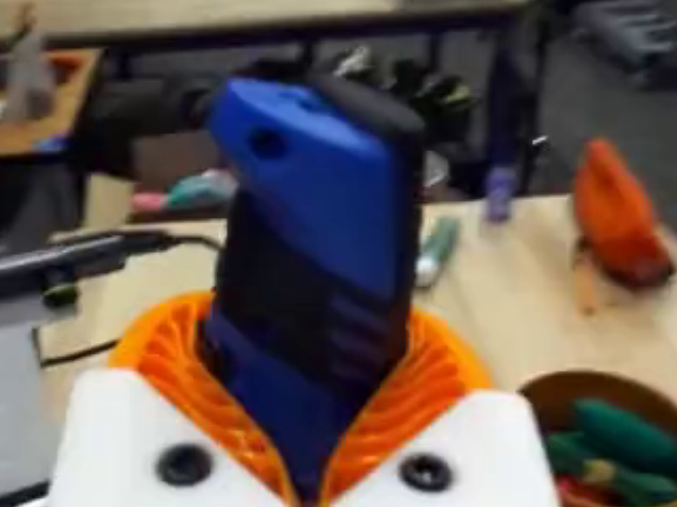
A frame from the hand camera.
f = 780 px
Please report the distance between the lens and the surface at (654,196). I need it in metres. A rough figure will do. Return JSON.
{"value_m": 2.88}
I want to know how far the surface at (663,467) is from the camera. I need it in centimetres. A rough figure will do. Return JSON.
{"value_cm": 56}
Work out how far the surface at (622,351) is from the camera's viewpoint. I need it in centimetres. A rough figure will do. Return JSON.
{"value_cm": 80}
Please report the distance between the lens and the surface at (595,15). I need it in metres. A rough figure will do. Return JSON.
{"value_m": 4.10}
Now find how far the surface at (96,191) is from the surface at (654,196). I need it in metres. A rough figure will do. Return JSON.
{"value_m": 2.24}
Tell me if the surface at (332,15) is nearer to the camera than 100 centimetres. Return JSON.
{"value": false}
